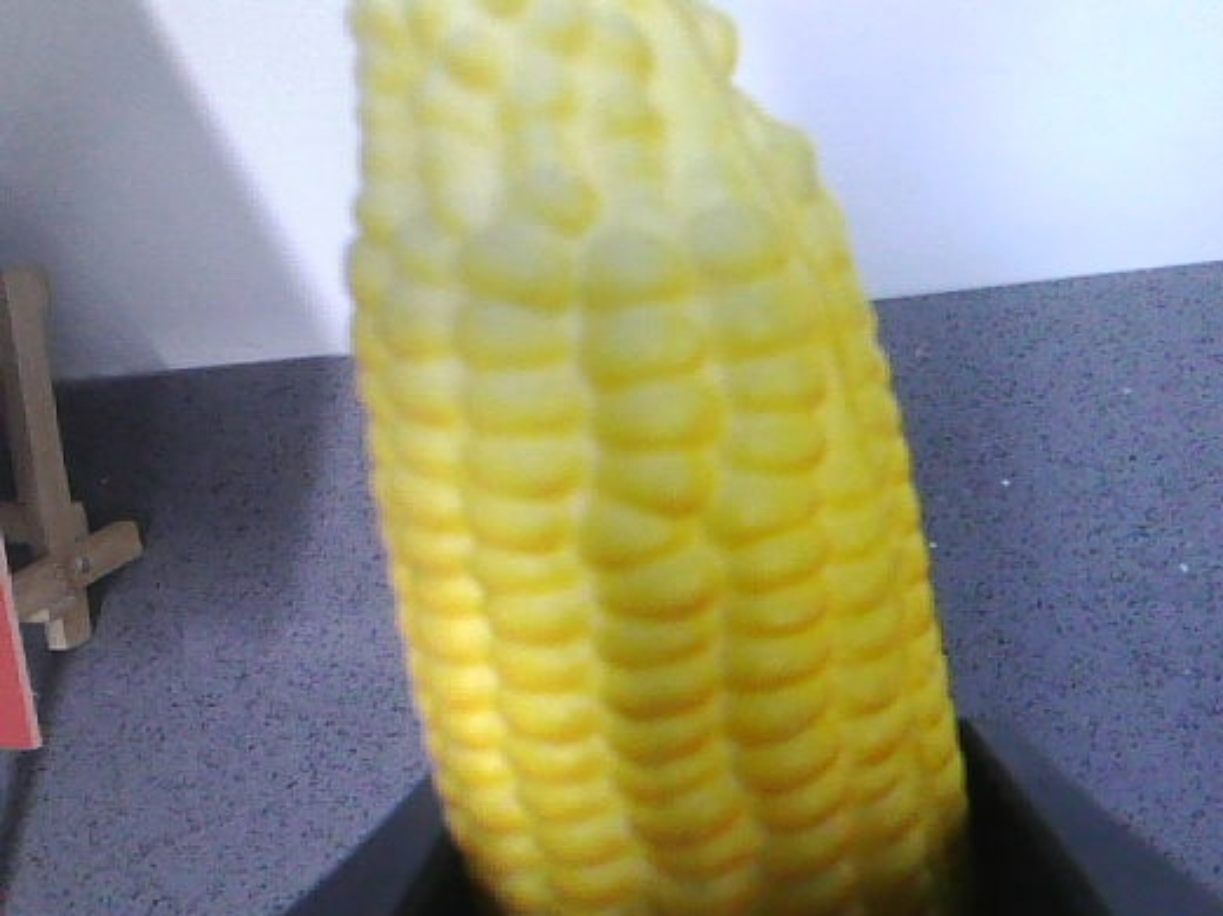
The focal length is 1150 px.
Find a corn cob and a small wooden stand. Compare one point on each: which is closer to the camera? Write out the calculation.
Corn cob: pixel (667, 588), depth: about 8.1 cm
Small wooden stand: pixel (55, 508), depth: about 51.7 cm
Compare the depths: 8.1 < 51.7
Closer: corn cob
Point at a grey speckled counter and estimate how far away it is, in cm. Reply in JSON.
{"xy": [1219, 588], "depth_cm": 44.9}
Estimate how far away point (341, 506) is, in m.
0.549
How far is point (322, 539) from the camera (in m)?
0.541
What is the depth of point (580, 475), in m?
0.080
